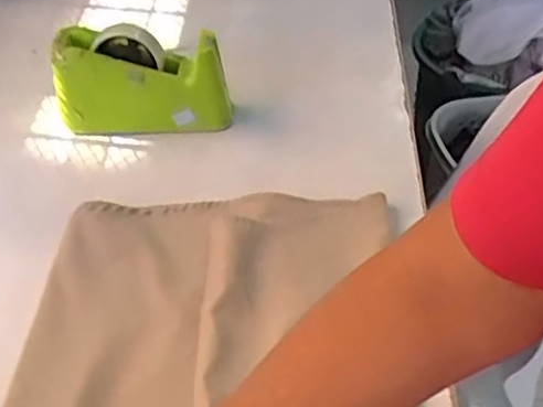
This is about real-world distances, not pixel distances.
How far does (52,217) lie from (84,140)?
4.06 inches

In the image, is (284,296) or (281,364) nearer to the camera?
(281,364)

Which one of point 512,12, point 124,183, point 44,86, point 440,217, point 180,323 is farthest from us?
point 512,12

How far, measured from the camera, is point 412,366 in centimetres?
34.3

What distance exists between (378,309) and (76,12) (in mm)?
854

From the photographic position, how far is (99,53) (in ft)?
2.524

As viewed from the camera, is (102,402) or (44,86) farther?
(44,86)

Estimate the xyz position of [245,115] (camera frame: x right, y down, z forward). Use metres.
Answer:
(-0.032, -0.107, 0.842)

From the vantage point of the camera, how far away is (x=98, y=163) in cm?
78.3

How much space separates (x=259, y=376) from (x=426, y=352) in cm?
8.8

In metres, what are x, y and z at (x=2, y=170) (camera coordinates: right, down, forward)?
(-0.309, -0.038, 0.776)

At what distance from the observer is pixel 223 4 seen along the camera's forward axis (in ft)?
3.450

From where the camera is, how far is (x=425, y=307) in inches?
13.14

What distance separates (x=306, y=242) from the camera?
2.166 feet

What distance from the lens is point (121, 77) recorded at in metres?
0.771

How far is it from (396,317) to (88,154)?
54.3 centimetres

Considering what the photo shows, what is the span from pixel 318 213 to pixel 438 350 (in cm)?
37.6

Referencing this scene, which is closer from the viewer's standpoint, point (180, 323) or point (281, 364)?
point (281, 364)

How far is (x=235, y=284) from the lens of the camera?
62.3 cm

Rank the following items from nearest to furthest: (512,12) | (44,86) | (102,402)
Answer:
1. (102,402)
2. (44,86)
3. (512,12)

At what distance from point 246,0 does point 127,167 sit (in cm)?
39.8

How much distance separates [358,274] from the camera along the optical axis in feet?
1.172

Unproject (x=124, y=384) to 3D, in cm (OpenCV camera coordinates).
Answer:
(-12.4, 15.2, 55.8)
